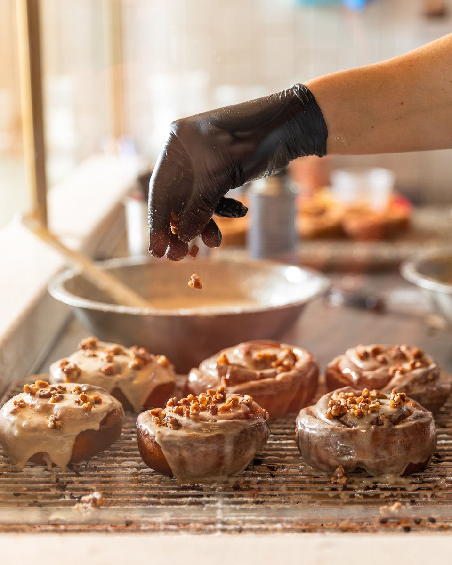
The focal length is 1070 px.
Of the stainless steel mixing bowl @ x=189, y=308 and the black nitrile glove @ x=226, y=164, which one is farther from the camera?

The stainless steel mixing bowl.

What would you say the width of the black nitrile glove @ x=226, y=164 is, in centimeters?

8.9 cm.

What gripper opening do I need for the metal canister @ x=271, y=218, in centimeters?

5.6 cm.

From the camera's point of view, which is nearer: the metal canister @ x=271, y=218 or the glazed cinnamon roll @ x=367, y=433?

The glazed cinnamon roll.

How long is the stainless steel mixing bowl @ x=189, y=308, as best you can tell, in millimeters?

271 mm.

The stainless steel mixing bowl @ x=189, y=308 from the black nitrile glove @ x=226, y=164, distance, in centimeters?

32.6 cm.

